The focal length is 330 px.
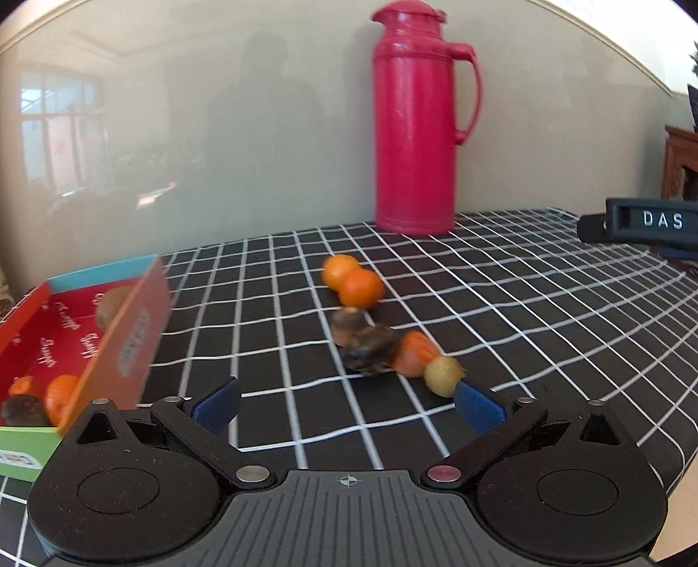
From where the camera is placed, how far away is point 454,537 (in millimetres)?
42

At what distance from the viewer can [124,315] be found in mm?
192

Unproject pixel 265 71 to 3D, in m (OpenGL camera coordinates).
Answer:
(-0.132, 0.360, -0.405)

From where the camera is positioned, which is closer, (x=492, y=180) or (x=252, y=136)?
(x=252, y=136)

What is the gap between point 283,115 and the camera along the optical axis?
1.470ft

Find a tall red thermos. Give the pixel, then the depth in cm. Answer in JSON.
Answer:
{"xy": [419, 118], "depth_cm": 39.6}

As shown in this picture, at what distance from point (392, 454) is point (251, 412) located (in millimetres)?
91

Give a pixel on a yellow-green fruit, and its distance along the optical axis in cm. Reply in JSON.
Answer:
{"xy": [442, 375], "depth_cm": 18.7}

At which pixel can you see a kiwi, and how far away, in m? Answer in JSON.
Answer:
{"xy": [111, 305], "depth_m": 0.233}

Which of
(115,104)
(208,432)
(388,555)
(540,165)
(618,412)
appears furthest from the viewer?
(540,165)

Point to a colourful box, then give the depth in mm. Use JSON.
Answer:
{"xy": [118, 344], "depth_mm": 177}

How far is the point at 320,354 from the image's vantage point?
0.792ft

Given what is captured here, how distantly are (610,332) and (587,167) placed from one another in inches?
25.81

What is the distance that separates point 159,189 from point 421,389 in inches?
19.44

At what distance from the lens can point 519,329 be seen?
0.829 feet

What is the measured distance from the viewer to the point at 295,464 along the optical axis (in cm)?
15.7

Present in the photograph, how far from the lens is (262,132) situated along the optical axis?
452mm

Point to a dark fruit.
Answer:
(21, 410)

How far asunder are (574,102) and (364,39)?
0.54m

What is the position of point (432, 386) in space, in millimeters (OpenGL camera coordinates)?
(52, -53, -193)

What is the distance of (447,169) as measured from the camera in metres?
0.44

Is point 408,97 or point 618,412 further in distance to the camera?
point 408,97
